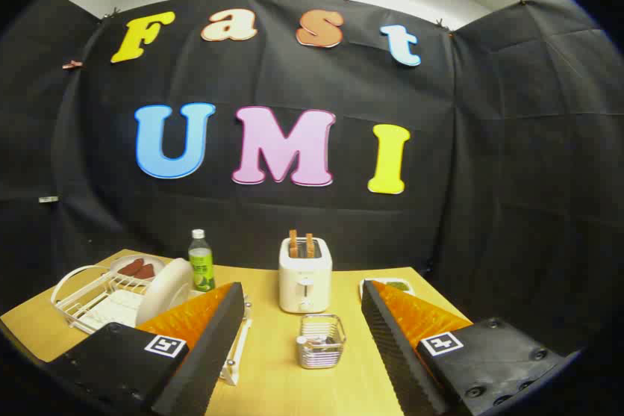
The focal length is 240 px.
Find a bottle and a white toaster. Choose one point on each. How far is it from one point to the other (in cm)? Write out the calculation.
Bottle: at (200, 252), depth: about 54.4 cm
White toaster: at (303, 271), depth: about 49.9 cm
Offset in the image plane: about 25.7 cm
Depth offset = 54.4 - 49.9 = 4.5 cm
Total distance = sqrt(offset in the image plane^2 + depth offset^2) = sqrt(25.7^2 + 4.5^2) = 26.1 cm
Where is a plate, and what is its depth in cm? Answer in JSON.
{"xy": [124, 260], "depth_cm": 60.4}
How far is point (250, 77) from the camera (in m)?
0.774
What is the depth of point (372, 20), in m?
0.823
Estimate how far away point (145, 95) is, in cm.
70.4
